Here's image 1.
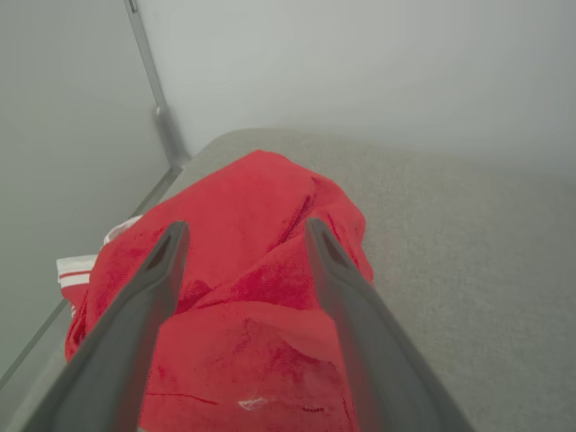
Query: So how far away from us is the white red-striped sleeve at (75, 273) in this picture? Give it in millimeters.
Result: 251
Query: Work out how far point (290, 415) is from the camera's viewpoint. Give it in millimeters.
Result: 183
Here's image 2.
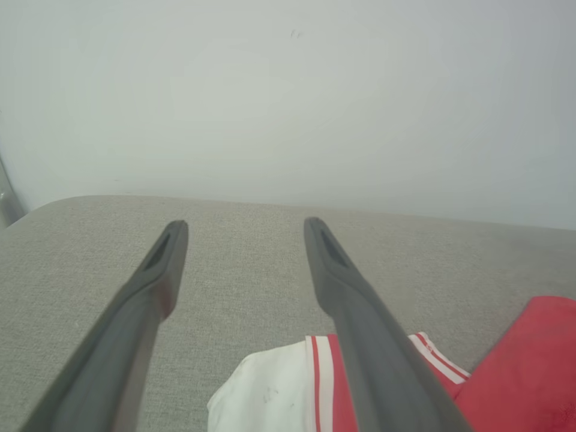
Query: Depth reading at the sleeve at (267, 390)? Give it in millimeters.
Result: 223
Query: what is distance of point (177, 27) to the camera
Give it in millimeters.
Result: 497
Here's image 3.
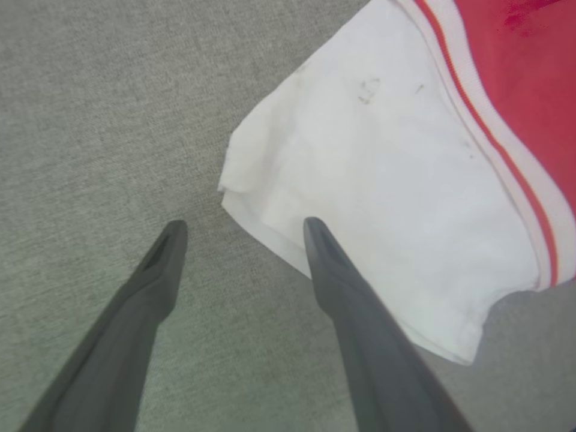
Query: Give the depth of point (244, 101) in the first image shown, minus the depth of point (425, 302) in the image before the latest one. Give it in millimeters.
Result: 290
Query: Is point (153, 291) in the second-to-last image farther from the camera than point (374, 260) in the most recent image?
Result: No
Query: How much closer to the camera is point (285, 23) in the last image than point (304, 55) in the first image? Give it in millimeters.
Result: 376
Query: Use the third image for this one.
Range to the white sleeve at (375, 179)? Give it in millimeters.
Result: 128
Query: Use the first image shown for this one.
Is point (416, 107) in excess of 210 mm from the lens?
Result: Yes
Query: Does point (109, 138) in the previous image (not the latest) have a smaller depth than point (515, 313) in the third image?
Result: No
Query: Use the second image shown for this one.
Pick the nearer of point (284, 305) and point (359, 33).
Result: point (284, 305)
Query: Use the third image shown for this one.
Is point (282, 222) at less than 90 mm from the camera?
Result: No
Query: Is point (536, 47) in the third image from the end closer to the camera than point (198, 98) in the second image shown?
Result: Yes
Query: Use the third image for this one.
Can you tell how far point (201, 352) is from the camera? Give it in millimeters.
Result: 118
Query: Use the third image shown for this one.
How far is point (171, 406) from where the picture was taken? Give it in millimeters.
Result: 116
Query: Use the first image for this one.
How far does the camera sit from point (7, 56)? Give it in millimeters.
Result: 332
